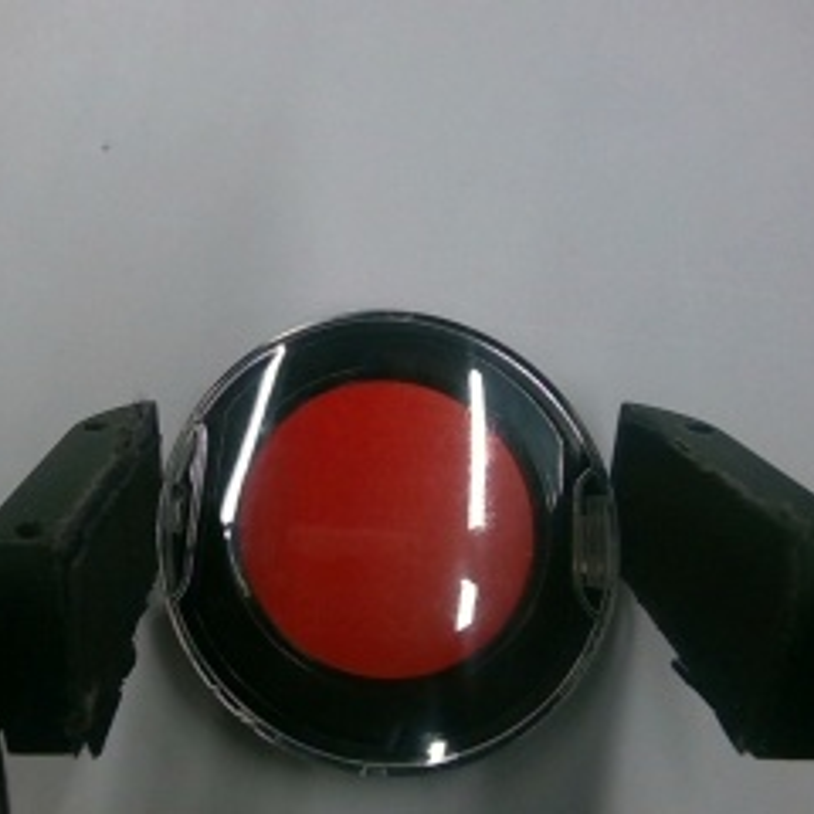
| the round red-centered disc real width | 3.4 centimeters |
